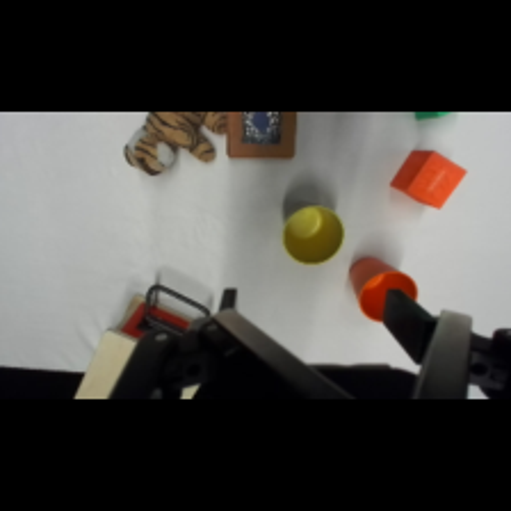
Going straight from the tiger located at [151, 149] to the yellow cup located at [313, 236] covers 25.7 cm.
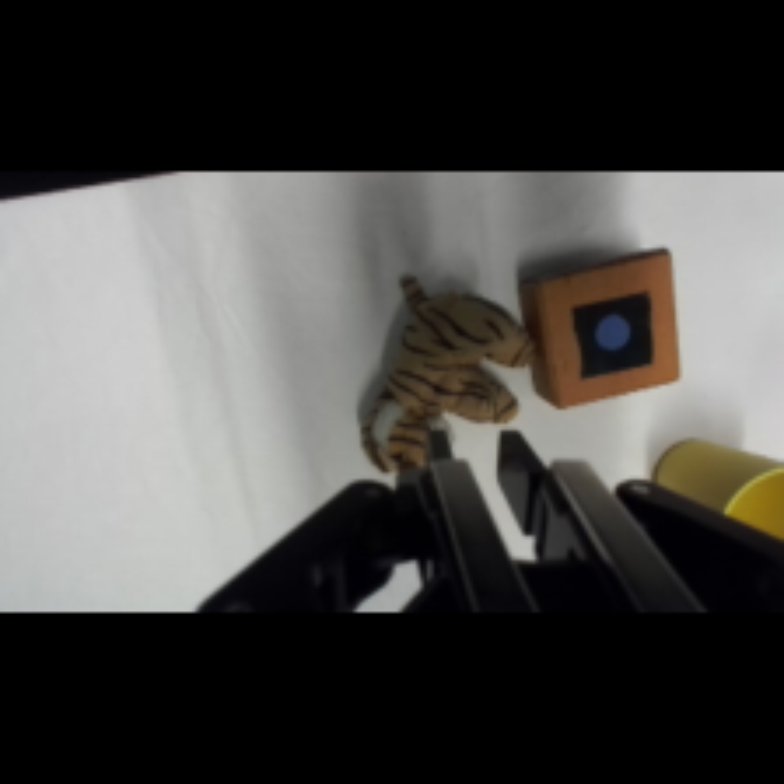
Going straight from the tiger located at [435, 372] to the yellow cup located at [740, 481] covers 20.6 cm.
